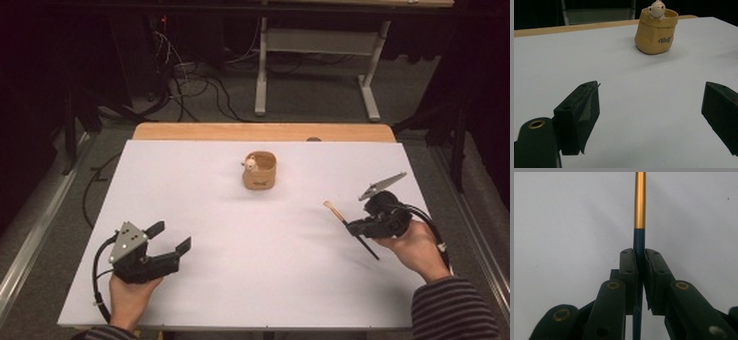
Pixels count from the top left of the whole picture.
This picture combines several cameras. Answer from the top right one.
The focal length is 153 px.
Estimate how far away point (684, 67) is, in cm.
30.4
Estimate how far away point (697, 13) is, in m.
1.171
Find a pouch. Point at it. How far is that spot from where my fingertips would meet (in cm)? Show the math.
Where the fingertips would meet: pixel (648, 94), depth ~ 11.4 cm
Pouch: pixel (656, 33), depth ~ 29.8 cm
Ahead = object depth - fingertip depth = 29.8 - 11.4 = 18.4 cm
Right of the fingertips ~ 3.0 cm
Down from the fingertips ~ -10.7 cm
Distance = sqrt(ahead**2 + right**2 + down**2) = sqrt(18.4**2 + 3.0**2 + (-10.7)**2) = 21.5 cm
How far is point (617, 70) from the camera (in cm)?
27.4
